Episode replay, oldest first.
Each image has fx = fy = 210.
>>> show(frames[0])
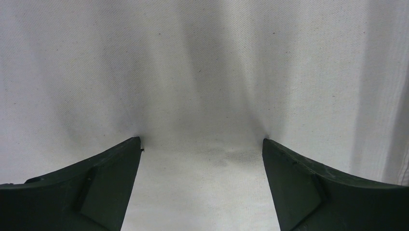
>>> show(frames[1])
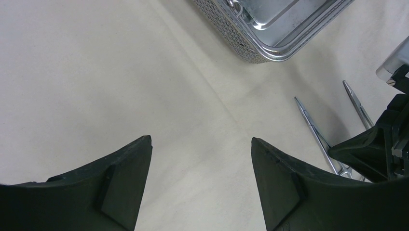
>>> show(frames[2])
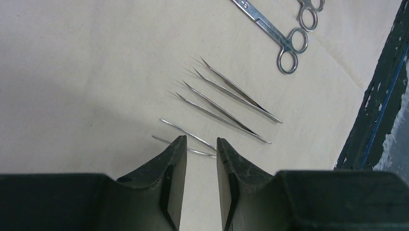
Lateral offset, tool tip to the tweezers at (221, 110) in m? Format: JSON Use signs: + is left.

{"left_m": -0.018}

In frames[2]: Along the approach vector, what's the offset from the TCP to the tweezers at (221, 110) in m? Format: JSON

{"answer_m": 0.046}

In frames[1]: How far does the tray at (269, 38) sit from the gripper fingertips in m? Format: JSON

{"answer_m": 0.191}

